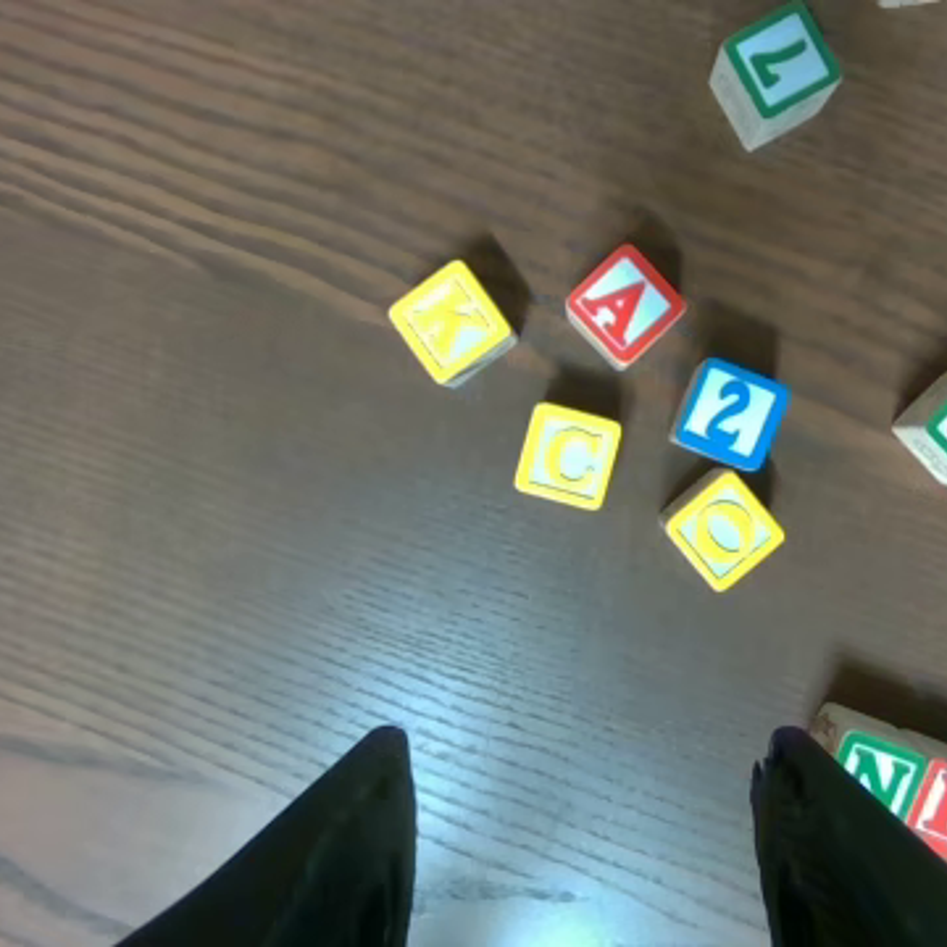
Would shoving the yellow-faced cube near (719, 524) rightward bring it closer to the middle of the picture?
no

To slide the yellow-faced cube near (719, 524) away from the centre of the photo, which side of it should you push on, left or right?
left

